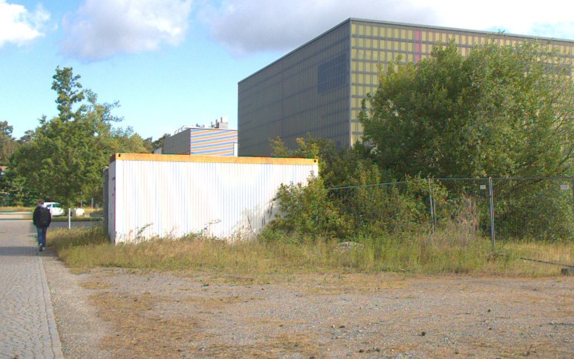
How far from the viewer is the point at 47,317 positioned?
1069 centimetres

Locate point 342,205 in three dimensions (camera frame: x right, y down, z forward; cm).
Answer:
(175, 79, 2435)

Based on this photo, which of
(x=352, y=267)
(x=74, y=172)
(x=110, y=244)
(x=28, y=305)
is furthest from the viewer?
(x=74, y=172)

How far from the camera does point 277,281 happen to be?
15118 mm

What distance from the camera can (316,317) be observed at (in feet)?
33.9

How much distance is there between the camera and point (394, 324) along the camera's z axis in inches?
379

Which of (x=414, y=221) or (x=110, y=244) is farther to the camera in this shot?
(x=414, y=221)

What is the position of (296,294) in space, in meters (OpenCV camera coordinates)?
(0.16, 1.83, 13.05)

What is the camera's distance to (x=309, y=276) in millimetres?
15983

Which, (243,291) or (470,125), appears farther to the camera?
(470,125)

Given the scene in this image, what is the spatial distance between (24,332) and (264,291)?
4871 millimetres

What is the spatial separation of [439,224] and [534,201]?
374 centimetres

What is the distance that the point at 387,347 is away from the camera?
8.22 m

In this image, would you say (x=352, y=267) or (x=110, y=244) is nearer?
(x=352, y=267)

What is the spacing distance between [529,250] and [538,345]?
1182cm

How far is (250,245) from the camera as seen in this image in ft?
69.8

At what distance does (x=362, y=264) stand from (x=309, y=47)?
29.3 m

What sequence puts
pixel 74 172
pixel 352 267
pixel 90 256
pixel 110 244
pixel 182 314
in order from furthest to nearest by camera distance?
pixel 74 172 > pixel 110 244 > pixel 90 256 > pixel 352 267 > pixel 182 314

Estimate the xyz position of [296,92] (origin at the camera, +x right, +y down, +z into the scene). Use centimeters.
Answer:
(63, -501, 4797)

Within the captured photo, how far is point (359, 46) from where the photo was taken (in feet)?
132

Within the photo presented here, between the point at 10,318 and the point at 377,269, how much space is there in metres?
8.66

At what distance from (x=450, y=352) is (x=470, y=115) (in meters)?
17.4

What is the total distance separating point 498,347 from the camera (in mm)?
8062
